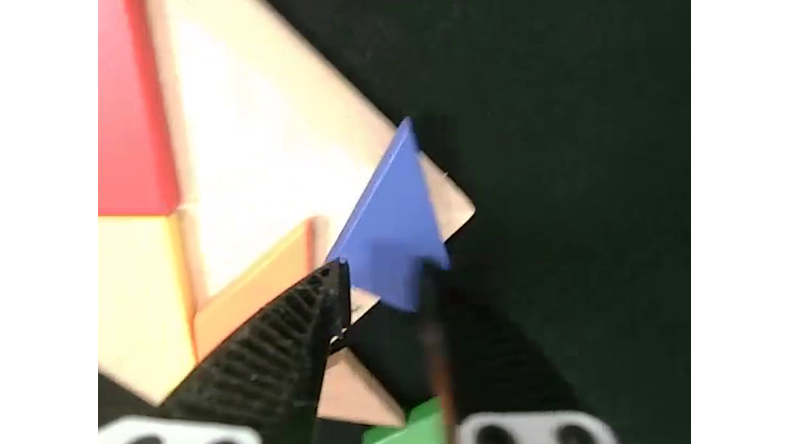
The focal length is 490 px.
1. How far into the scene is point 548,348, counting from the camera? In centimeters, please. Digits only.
17.0
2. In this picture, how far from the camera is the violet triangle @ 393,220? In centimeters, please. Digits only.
13.4
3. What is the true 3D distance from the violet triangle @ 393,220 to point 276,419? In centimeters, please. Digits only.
6.5
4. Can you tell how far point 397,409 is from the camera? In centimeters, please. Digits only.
17.0
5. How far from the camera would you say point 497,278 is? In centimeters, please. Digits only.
15.8
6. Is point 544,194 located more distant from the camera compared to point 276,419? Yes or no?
Yes
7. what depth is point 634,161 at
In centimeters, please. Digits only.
14.6
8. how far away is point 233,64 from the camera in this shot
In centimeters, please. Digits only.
12.8
